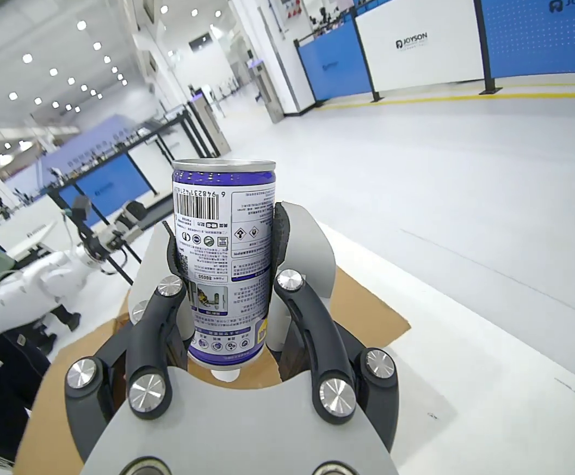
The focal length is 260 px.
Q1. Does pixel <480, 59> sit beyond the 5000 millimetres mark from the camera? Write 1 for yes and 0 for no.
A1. 0

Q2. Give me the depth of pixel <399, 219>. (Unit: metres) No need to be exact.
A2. 1.63 metres.

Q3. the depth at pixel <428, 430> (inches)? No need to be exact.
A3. 13 inches.

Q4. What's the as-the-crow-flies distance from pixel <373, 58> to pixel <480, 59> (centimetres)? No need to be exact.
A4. 127 centimetres.

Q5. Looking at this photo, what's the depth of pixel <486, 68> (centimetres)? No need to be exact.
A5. 233 centimetres.

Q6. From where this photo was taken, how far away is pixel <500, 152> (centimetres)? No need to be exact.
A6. 172 centimetres.

